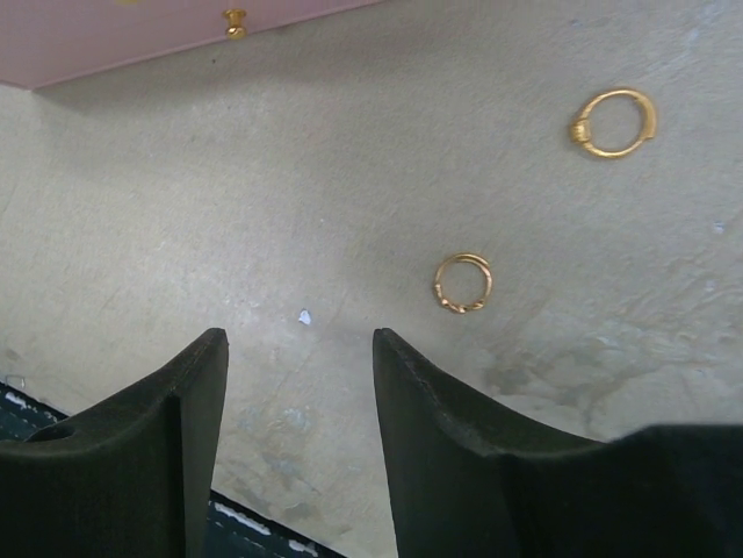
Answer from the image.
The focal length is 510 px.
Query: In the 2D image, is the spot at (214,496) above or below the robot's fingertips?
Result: The spot at (214,496) appears below the robot's fingertips in the 2D image.
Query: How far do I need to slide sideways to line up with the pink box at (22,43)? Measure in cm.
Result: Close to 9.7 cm left.
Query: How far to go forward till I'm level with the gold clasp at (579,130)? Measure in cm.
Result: Around 5.9 cm forward.
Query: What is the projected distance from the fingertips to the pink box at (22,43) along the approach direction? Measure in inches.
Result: I'd say 3.7 in.
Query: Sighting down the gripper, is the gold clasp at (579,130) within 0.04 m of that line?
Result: no
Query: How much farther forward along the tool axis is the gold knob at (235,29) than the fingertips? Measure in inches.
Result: It's 3.7 in.
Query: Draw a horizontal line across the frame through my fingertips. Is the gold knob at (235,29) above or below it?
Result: In the frame, the gold knob at (235,29) is above the fingertips.
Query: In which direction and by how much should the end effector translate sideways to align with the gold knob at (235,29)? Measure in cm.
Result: Roughly 2.2 cm left.
